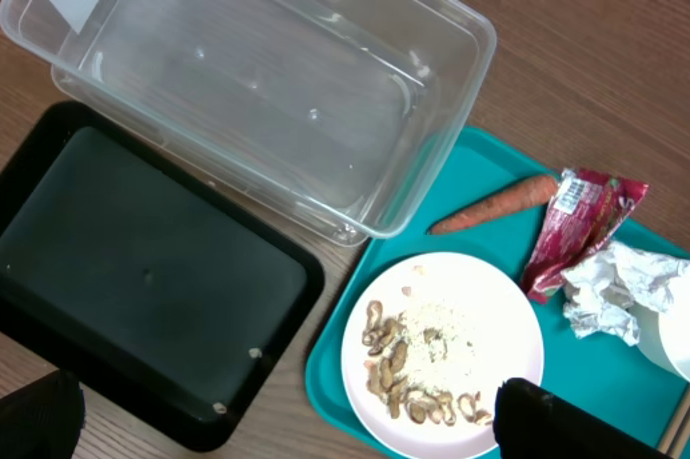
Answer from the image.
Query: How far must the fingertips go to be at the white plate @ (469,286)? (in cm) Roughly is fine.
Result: I'd put it at 35 centimeters.
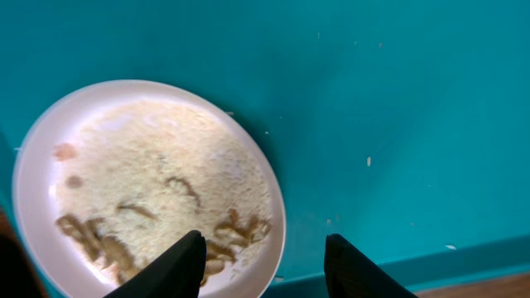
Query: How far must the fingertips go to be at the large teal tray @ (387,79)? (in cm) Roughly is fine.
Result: I'd put it at 13 centimeters.
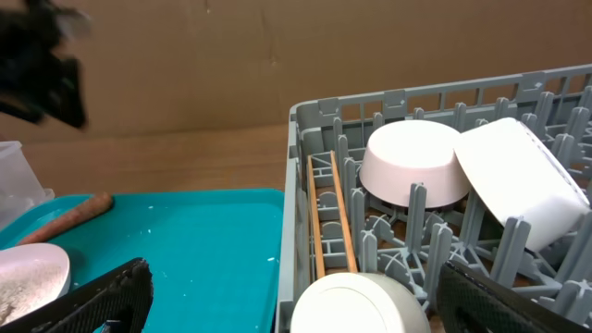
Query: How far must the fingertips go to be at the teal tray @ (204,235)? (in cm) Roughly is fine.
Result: I'd put it at 30 centimeters.
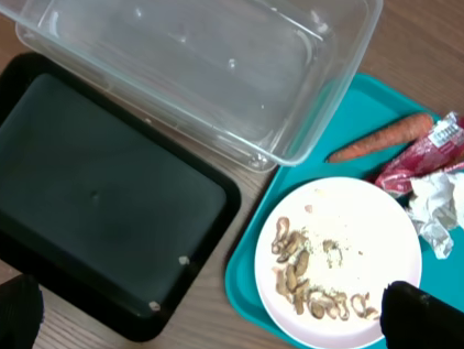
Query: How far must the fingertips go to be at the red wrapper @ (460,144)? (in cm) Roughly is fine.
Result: I'd put it at 42 centimeters.
